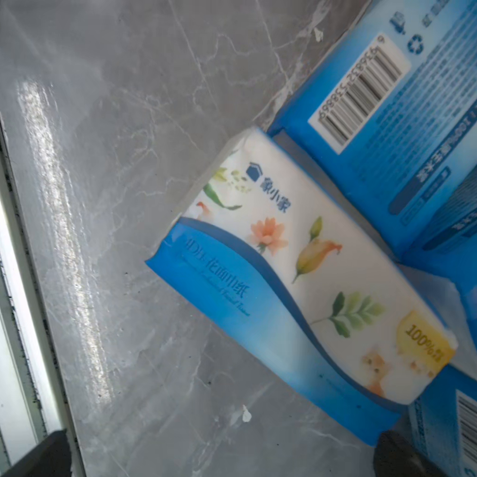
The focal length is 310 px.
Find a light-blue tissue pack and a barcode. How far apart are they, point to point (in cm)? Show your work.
Light-blue tissue pack: at (425, 82), depth ≈ 13.5 cm
Barcode: at (342, 114), depth ≈ 13.3 cm
Difference across the image ≈ 4.0 cm
Depth difference = 13.5 - 13.3 = 0.2 cm
Straight-line distance = √(difference across the image² + depth difference²) = √(4.0² + 0.2²) = 4.0 cm
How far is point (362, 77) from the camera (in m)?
0.132
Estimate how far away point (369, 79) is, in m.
0.132
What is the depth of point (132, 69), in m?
0.184
